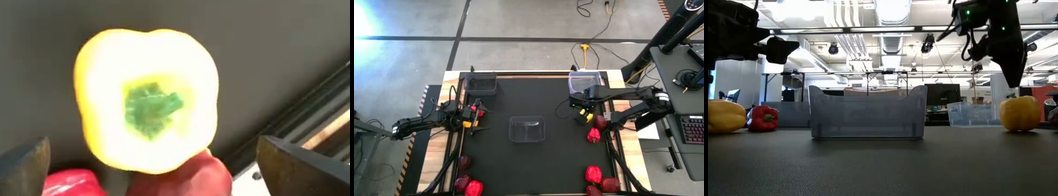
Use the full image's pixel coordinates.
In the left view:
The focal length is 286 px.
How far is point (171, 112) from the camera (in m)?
0.134
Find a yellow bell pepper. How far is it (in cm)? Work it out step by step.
Position in the image: (148, 111)
Edge pixels: (76, 100), (216, 103)
Apparent size = sqrt((216 - 76)^2 + (103 - 100)^2) = 140 px
Actual size ≈ 6.8 cm
Depth = focal length * actual size / apparent size = 286 * 6.8 / 140 = 13.9 cm
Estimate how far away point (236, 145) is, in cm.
24.8
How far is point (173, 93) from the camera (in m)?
0.133
